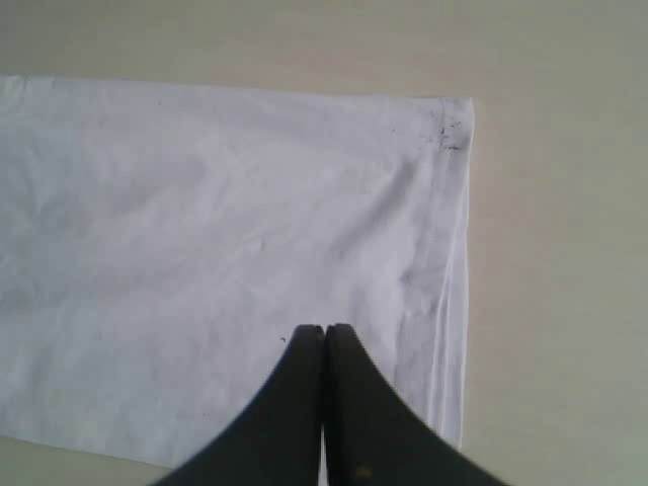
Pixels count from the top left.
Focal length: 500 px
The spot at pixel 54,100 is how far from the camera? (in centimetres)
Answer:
36.1 centimetres
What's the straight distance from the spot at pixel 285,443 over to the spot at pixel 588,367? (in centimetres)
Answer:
27.1 centimetres
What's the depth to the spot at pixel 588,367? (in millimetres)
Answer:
286 millimetres
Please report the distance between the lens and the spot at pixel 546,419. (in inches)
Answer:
11.0 inches
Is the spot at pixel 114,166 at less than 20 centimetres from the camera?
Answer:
no
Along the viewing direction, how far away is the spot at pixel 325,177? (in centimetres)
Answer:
32.9 centimetres
